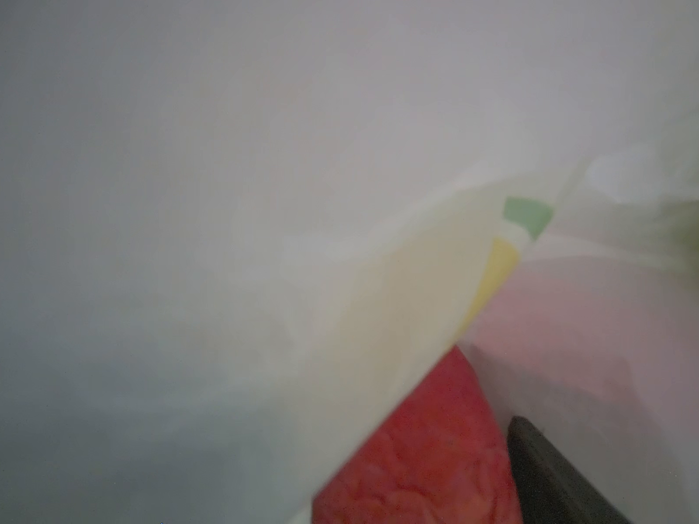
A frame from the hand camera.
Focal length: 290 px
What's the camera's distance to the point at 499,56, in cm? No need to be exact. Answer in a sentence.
The depth of the point at 499,56 is 16cm.
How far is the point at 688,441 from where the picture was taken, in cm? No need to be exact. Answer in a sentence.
In camera coordinates, the point at 688,441 has a depth of 8cm.
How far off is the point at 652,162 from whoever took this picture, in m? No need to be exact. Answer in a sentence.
The point at 652,162 sits 0.11m from the camera.
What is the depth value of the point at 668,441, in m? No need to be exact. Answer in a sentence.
The depth of the point at 668,441 is 0.08m.
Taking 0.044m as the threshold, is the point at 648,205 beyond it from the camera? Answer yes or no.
yes
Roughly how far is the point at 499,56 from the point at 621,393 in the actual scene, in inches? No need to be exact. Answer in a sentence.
From the point at 499,56 to the point at 621,393 it is 6in.
